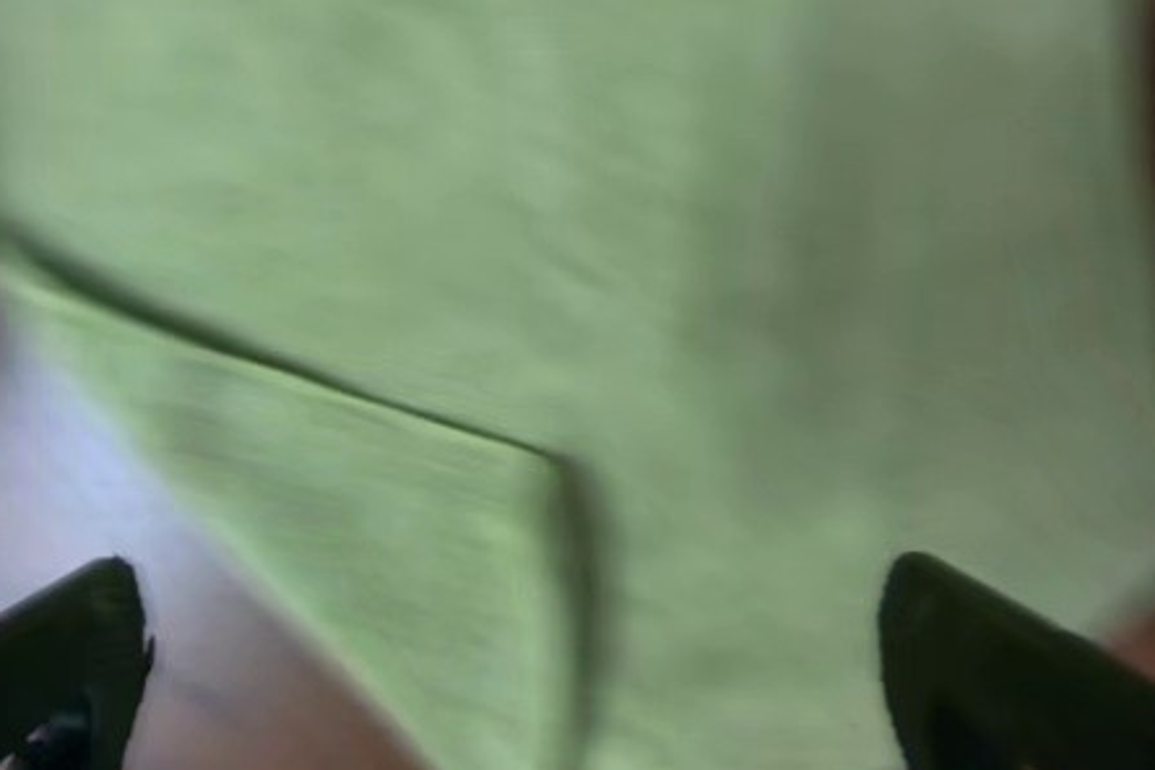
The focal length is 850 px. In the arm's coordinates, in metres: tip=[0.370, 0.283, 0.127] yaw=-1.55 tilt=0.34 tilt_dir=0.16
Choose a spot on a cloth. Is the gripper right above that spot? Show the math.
Cloth: pixel (620, 139)
Going straight down, the gripper lands at: (526, 396)
Gap right in the image: about 0.023 m
Gap up in the image: about 0.070 m
Image right, in the arm's axes = (cos(yaw), sin(yaw)) = (cos(-1.55), sin(-1.55)) = (0.021, -1.000)
Image up, in the arm's axes = (-sin(yaw), cos(yaw)) = (1.000, 0.021)
Move = gap right * image right + gap up * image up = 0.023 * (0.021, -1.000) + 0.070 * (1.000, 0.021) = (0.070, -0.022) m
New position = tip + move = (0.370, 0.283) + (0.070, -0.022) = (0.440, 0.261) m
Distance to move = sqrt(0.070^2 + (-0.022)^2) = 0.073 m
Lined up (within 0.02 m)? 0.073 >= 0.02, so no
